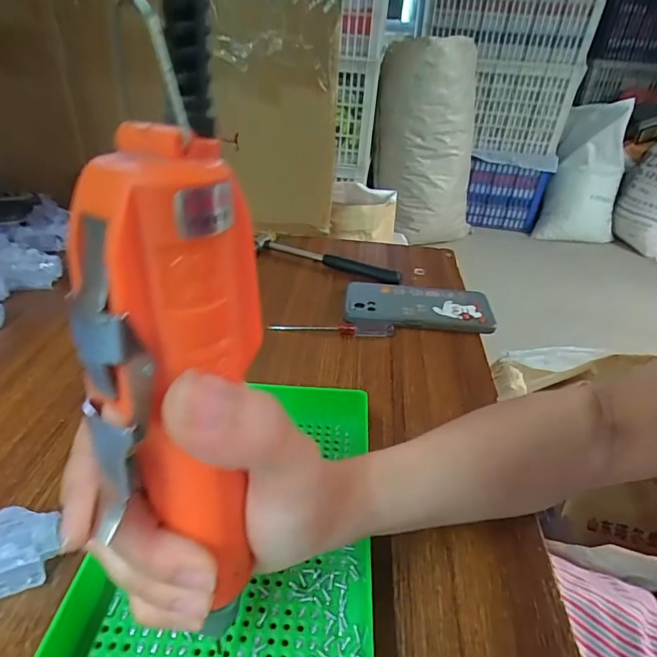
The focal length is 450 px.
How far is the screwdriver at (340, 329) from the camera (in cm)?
48.2
